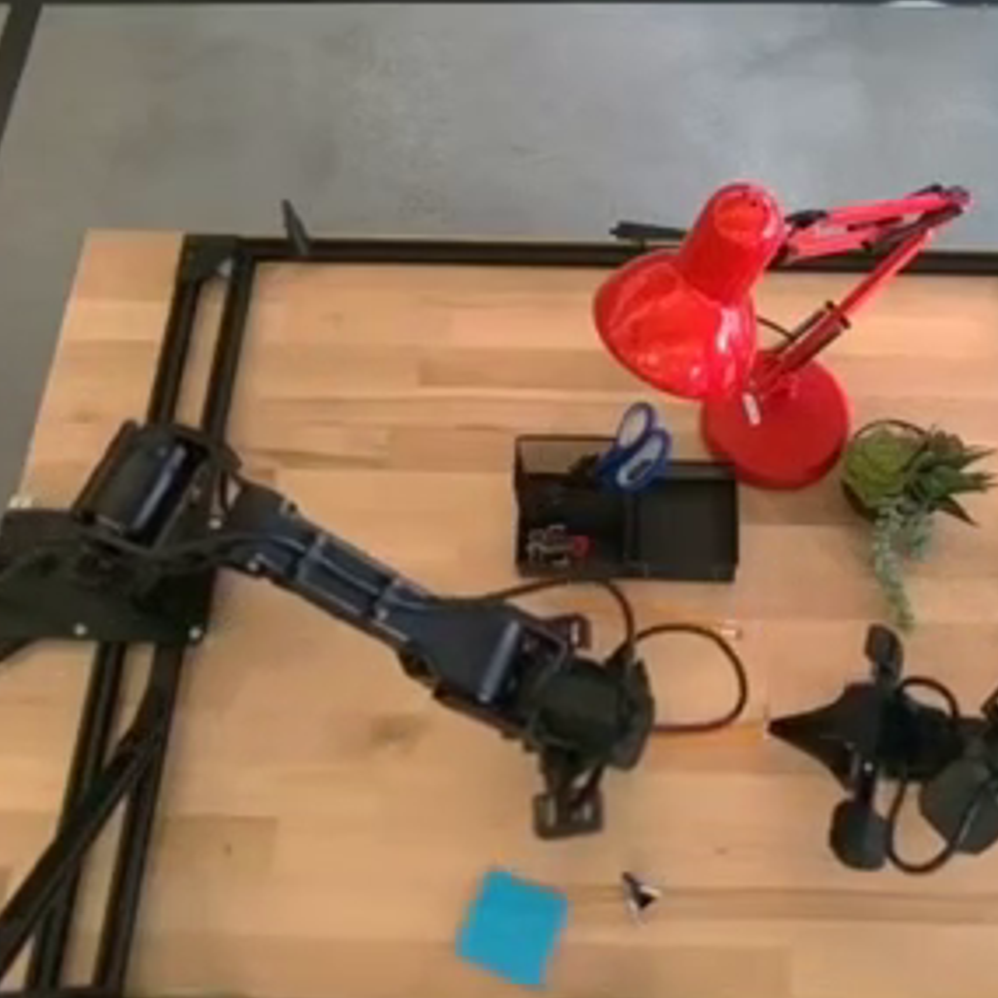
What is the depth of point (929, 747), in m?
0.846
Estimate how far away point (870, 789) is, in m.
0.870
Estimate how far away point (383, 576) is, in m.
0.734
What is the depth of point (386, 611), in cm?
73.4
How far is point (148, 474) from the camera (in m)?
0.689
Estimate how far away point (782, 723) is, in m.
0.927
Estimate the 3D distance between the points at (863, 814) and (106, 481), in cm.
58.3
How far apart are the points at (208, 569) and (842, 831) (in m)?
0.495
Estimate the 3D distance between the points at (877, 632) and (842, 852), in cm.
17.5
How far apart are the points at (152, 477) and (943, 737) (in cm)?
59.2
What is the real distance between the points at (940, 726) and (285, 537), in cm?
50.5
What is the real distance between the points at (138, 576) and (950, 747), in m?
0.650
